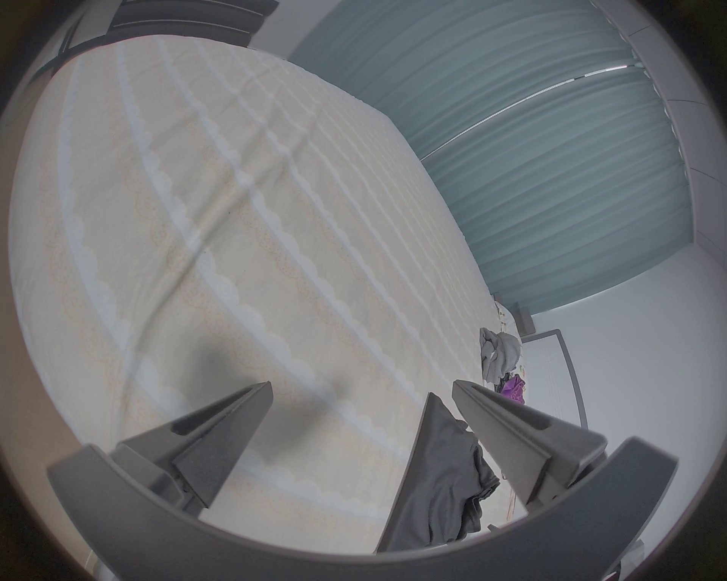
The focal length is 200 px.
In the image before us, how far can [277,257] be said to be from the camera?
0.544 feet

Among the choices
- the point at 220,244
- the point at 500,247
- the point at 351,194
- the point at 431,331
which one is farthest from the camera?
the point at 500,247

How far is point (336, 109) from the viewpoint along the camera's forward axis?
1.306 ft

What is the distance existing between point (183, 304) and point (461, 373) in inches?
18.74

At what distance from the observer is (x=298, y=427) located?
126 millimetres

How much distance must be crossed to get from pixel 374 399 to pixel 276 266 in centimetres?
16.5

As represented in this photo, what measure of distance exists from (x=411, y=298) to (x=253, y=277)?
244 millimetres

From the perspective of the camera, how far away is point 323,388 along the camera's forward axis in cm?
15.6

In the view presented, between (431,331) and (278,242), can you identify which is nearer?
(278,242)

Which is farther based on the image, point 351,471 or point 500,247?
point 500,247

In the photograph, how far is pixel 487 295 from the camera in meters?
1.08

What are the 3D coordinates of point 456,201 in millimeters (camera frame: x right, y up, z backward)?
(710, 679, -1330)

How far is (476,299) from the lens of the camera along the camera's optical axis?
0.75m

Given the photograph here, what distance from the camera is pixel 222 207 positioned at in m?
0.14

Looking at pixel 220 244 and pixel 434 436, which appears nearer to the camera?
pixel 220 244

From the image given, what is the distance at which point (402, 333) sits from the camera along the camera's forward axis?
0.27 metres

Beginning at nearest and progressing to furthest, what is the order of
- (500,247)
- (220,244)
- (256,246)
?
(220,244) < (256,246) < (500,247)

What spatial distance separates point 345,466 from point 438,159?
1648 mm

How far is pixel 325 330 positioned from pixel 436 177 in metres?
1.54

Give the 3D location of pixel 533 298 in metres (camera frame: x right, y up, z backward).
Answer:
(1.533, -0.072, -1.423)

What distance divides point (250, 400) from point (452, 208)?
5.386ft

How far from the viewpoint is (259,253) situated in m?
0.15

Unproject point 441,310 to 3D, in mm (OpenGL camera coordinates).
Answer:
(168, -43, -404)
